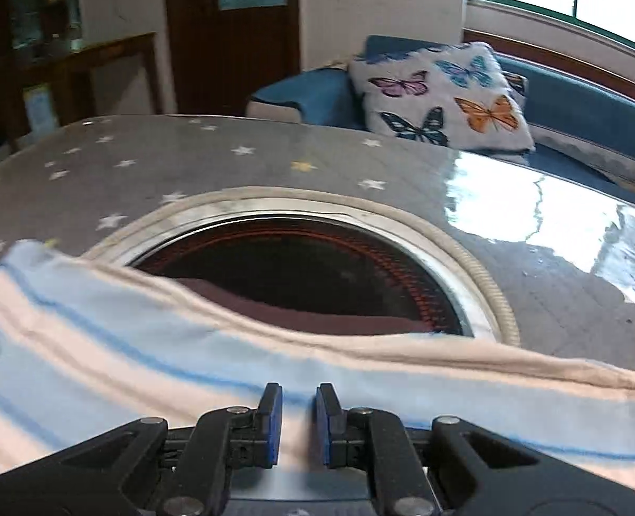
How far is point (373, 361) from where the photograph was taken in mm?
176

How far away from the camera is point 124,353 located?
171mm

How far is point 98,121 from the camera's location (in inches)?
22.42

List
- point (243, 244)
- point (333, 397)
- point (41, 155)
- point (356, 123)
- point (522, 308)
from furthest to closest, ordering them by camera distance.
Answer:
point (356, 123)
point (41, 155)
point (243, 244)
point (522, 308)
point (333, 397)

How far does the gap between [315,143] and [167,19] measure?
2149 mm

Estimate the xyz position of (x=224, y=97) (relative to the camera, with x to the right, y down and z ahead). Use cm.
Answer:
(-56.3, -100.3, 225.4)

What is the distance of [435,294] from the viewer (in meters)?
0.223

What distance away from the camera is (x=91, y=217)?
0.294 metres

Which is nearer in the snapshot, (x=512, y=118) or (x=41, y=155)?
(x=41, y=155)

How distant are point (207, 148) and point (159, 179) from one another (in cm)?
8.1

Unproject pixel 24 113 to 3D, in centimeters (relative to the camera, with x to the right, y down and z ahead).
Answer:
(-282.1, -151.8, 287.0)

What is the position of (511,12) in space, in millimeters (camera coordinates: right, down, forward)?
(1071, -1377, 1662)

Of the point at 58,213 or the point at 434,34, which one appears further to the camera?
the point at 434,34

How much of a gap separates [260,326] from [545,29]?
232.8cm

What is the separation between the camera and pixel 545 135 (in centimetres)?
139.1

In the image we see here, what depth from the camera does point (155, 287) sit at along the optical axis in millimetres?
201

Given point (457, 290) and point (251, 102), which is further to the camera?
point (251, 102)

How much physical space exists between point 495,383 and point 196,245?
205 millimetres

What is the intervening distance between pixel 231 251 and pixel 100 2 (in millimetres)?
2767

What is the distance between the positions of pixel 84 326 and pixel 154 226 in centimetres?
12.1

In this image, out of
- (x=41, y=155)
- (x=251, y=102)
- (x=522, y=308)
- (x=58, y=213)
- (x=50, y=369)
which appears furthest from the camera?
(x=251, y=102)

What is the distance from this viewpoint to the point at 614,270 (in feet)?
0.806

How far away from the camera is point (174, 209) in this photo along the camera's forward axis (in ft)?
0.990
